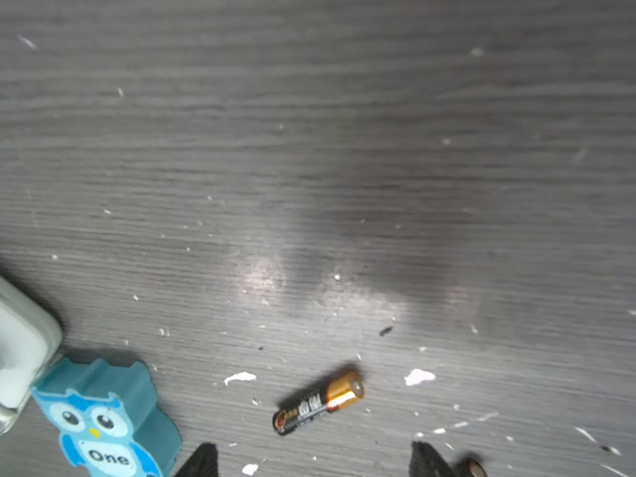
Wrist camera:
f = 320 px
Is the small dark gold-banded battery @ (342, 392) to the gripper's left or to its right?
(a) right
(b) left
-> (a)
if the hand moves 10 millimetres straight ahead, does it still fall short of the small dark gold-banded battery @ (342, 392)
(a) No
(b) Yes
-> (b)
